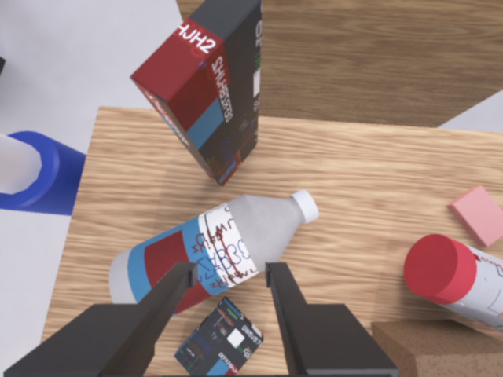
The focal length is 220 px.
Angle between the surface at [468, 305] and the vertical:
42 degrees
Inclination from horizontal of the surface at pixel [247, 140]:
90 degrees
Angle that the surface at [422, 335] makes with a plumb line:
0 degrees
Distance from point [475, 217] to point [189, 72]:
30.3cm
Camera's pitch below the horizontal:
78 degrees
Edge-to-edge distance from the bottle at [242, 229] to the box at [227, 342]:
1.6cm
